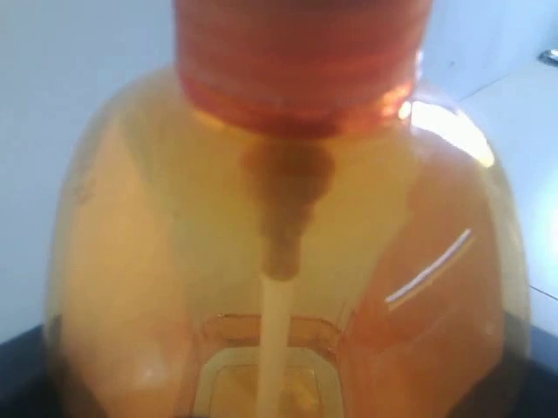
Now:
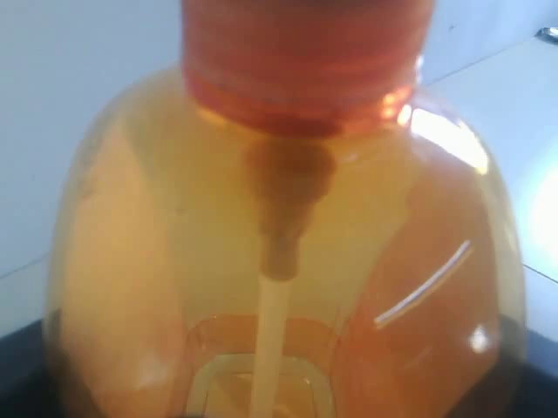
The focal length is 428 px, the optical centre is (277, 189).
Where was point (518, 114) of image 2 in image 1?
[521, 138]
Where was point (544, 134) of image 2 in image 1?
[546, 156]
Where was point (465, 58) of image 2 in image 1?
[468, 88]
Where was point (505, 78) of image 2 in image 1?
[508, 103]
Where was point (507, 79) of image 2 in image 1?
[511, 104]
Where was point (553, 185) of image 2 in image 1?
[554, 205]
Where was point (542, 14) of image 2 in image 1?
[541, 39]
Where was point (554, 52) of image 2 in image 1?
[556, 73]
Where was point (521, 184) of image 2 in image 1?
[525, 205]
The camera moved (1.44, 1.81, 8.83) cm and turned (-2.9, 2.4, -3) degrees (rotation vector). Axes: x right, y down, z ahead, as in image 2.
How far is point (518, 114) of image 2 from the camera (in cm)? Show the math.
Same point in image 1: (521, 138)
Lens distortion: small
Without the rotation = (521, 138) rotated by (2.9, -2.4, 3) degrees = (502, 130)
Shift in x = 502 - 518 = -16 px
Pixels from centre = 502 - 277 = 225 px
Depth = (focal length × move right - pixels from centre × move ahead) / shift = (428 × 1.44 - 225 × 8.83) / (-16) = (616.32 - 1986.75) / (-16) = -1370.43 / (-16) = 85.7 cm
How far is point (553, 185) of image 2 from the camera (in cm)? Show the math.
Same point in image 1: (554, 205)
Lens distortion: small
Without the rotation = (554, 205) rotated by (2.9, -2.4, 3) degrees = (528, 197)
Shift in x = 528 - 553 = -25 px
Pixels from centre = 528 - 277 = 251 px
Depth = (focal length × move right - pixels from centre × move ahead) / shift = (428 × 1.44 - 251 × 8.83) / (-25) = (616.32 - 2216.33) / (-25) = -1600.01 / (-25) = 64.0 cm
